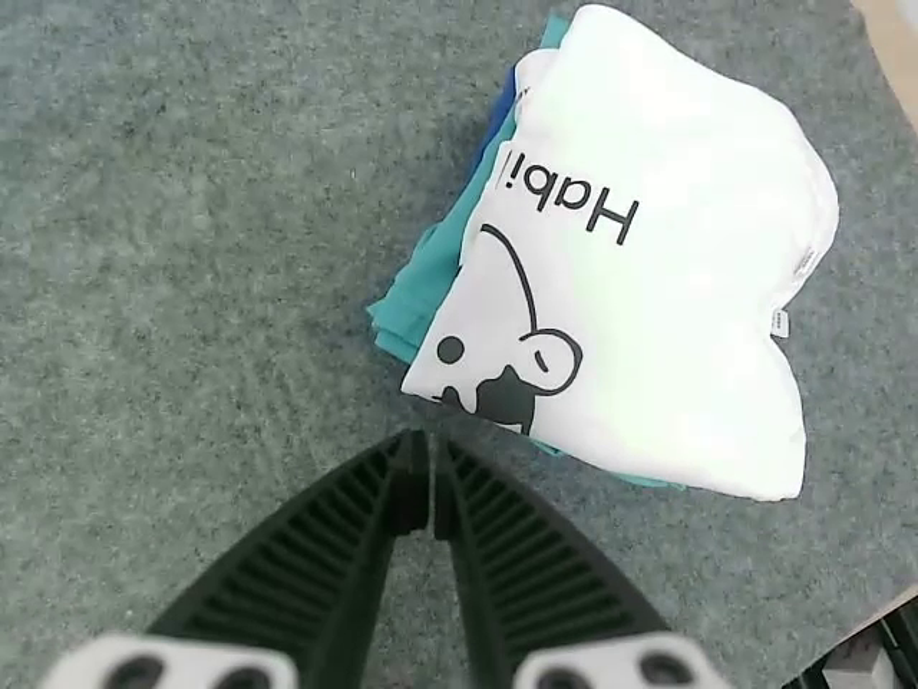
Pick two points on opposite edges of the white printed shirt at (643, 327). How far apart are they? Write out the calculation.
Real span ≈ 16.6 cm
Endpoints: (591, 463), (738, 81)
Span in pixels = sqrt((738 - 591)^2 + (463 - 81)^2) = 409 px
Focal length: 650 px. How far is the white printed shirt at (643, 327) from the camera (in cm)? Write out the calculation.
Distance from the camera = focal length * real span / span in pixels = 650 * 16.6 / 409 = 26.4 cm
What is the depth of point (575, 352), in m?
0.24
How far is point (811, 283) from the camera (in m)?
0.35
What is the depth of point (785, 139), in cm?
26.7
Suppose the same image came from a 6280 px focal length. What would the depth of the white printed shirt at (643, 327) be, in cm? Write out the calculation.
Distance from the camera = focal length * real span / span in pixels = 6280 * 16.6 / 409 = 254.9 cm
